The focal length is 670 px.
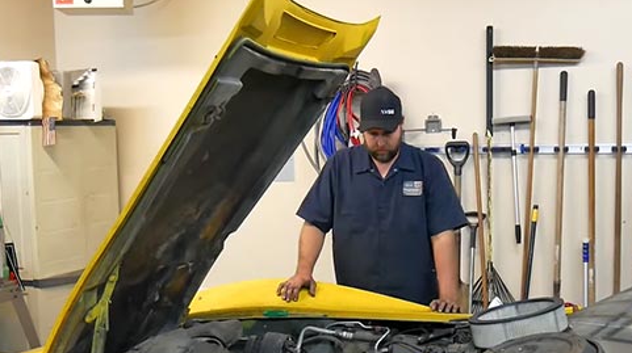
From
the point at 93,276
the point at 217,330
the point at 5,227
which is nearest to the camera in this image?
the point at 93,276

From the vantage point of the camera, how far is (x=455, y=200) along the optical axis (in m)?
2.84

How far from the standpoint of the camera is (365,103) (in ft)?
9.02

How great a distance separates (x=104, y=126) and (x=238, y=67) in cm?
336

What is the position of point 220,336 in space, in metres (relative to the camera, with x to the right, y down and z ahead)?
(-0.28, 0.47, 1.99)

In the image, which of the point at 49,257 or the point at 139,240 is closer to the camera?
the point at 139,240

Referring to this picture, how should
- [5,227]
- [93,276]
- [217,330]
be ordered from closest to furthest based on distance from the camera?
[93,276]
[217,330]
[5,227]

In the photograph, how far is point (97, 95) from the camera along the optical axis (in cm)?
420

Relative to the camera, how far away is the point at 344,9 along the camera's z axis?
4173 millimetres

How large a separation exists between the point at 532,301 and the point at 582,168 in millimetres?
2381

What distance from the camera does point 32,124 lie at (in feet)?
12.4

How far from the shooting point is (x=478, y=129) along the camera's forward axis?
3984 mm

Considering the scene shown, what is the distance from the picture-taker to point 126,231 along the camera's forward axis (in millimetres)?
1316

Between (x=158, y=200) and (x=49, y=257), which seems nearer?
(x=158, y=200)

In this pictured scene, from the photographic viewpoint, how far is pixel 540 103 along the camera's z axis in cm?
390

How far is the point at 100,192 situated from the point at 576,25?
3070mm

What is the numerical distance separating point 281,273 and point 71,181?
1.39 meters

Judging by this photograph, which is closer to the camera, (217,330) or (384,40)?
(217,330)

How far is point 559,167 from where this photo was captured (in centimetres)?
383

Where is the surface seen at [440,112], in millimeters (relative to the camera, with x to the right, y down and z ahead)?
(753, -388, 4032)

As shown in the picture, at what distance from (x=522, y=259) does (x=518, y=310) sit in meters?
2.34

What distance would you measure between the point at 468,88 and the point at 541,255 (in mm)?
1096

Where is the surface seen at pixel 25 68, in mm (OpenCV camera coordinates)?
(-1565, -580, 3797)
